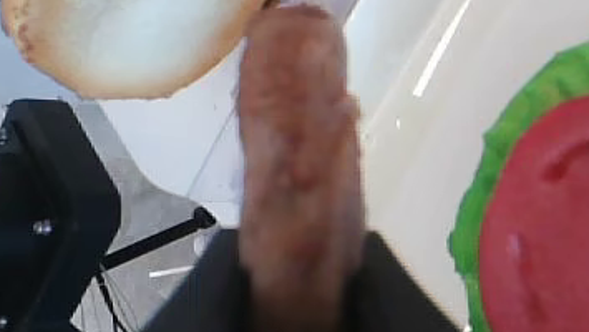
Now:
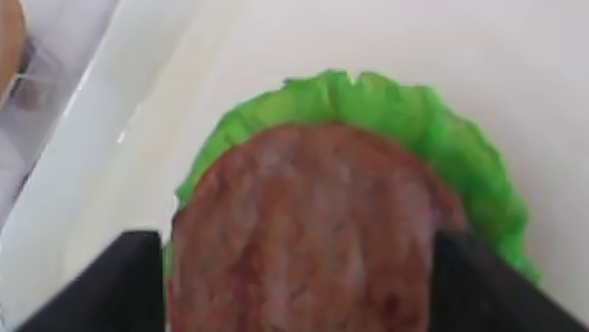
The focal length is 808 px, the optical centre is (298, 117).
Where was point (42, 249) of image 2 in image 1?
hidden
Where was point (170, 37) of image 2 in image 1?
out of view
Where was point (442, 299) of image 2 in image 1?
on the gripper
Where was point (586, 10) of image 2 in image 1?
out of view
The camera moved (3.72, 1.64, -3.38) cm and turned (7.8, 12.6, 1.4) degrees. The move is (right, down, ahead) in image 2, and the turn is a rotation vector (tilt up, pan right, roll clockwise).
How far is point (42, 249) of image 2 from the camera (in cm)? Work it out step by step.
Match in image 1: hidden, so can't triangulate
Depth ≈ 31.6 cm
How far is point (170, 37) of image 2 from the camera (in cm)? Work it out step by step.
Match in image 1: out of view, so can't triangulate
Depth ≈ 29.6 cm
